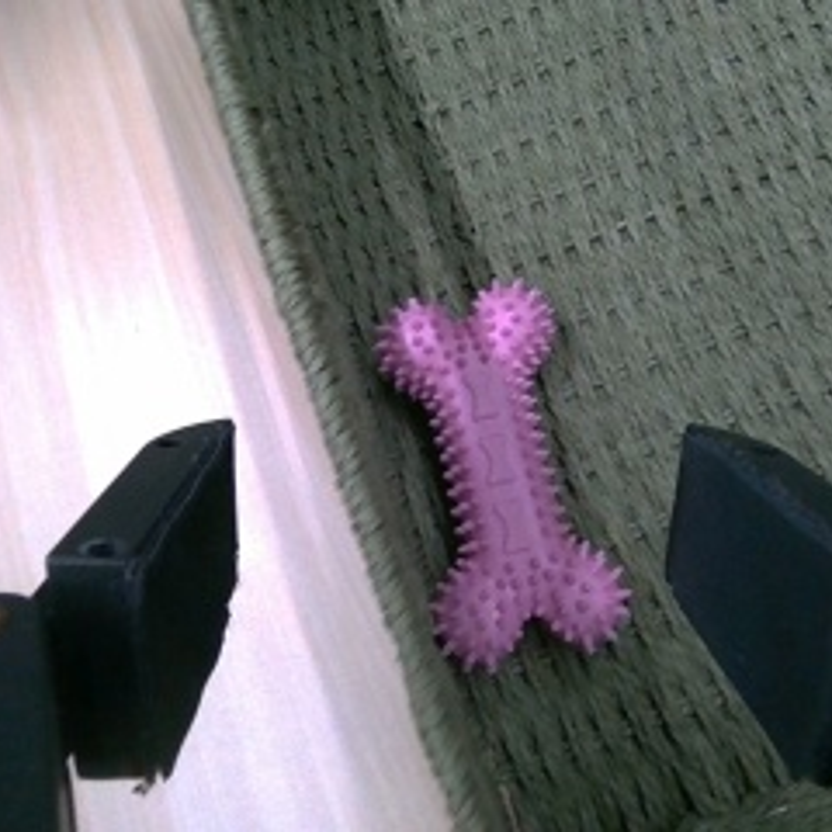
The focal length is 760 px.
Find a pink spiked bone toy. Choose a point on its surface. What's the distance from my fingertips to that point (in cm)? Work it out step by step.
Where the fingertips would meet: pixel (439, 459), depth: about 11.2 cm
Pink spiked bone toy: pixel (532, 573), depth: about 21.7 cm
Forward = object depth - fingertip depth = 21.7 - 11.2 = 10.5 cm
Right of the fingertips: about 3.5 cm
Down from the fingertips: about 3.9 cm
Distance = sqrt(forward^2 + right^2 + down^2) = sqrt(10.5^2 + 3.5^2 + 3.9^2) = 11.7 cm
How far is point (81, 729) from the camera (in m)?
0.071
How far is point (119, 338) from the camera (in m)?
0.294
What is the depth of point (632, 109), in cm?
28.1
